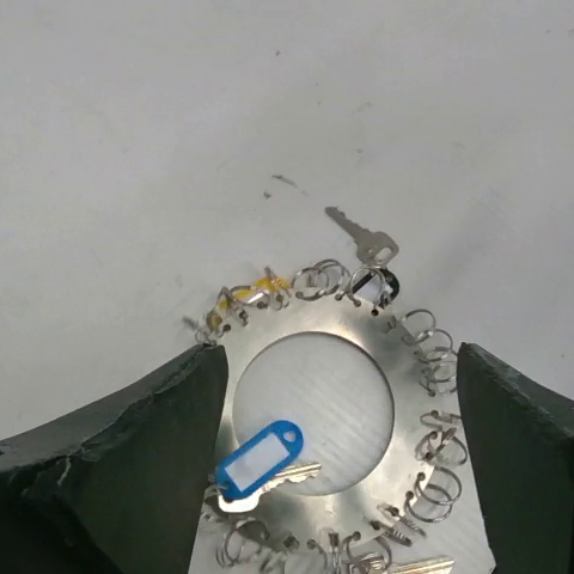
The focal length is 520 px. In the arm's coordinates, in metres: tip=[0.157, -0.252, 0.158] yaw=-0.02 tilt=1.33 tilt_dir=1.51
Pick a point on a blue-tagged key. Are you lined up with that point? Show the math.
Blue-tagged key: pixel (257, 462)
Where the gripper would land if lowered straight down: (296, 440)
Gap right in the image ≈ -0.019 m
Gap up in the image ≈ -0.011 m
Image right, in the arm's axes = (cos(yaw), sin(yaw)) = (cos(-0.02), sin(-0.02)) = (1.000, -0.020)
Image up, in the arm's axes = (-sin(yaw), cos(yaw)) = (0.020, 1.000)
Move = gap right × image right + gap up × image up = -0.019 × (1.000, -0.020) + (-0.011) × (0.020, 1.000) = (-0.019, -0.011) m
New position = tip + move = (0.157, -0.252) + (-0.019, -0.011) = (0.138, -0.263) m
Distance to move = √((-0.019)² + (-0.011)²) = 0.022 m
Lined up (within 0.02 m)? 0.022 ≥ 0.02, so no
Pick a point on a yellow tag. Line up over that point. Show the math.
Yellow tag: pixel (257, 292)
Where the gripper would land if lowered straight down: (296, 440)
Gap right in the image ≈ -0.027 m
Gap up in the image ≈ 0.082 m
Image right, in the arm's axes = (cos(yaw), sin(yaw)) = (cos(-0.02), sin(-0.02)) = (1.000, -0.020)
Image up, in the arm's axes = (-sin(yaw), cos(yaw)) = (0.020, 1.000)
Move = gap right × image right + gap up × image up = -0.027 × (1.000, -0.020) + 0.082 × (0.020, 1.000) = (-0.025, 0.083) m
New position = tip + move = (0.157, -0.252) + (-0.025, 0.083) = (0.132, -0.169) m
Distance to move = √((-0.025)² + 0.083²) = 0.087 m
Lined up already (within 0.02 m)? 0.087 ≥ 0.02, so no
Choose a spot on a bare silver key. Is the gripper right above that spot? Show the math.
Bare silver key: pixel (362, 236)
Where the gripper would land if lowered straight down: (296, 440)
Gap right in the image ≈ 0.035 m
Gap up in the image ≈ 0.125 m
Image right, in the arm's axes = (cos(yaw), sin(yaw)) = (cos(-0.02), sin(-0.02)) = (1.000, -0.020)
Image up, in the arm's axes = (-sin(yaw), cos(yaw)) = (0.020, 1.000)
Move = gap right × image right + gap up × image up = 0.035 × (1.000, -0.020) + 0.125 × (0.020, 1.000) = (0.038, 0.124) m
New position = tip + move = (0.157, -0.252) + (0.038, 0.124) = (0.195, -0.128) m
Distance to move = √(0.038² + 0.124²) = 0.130 m
Lined up (within 0.02 m)? 0.130 ≥ 0.02, so no
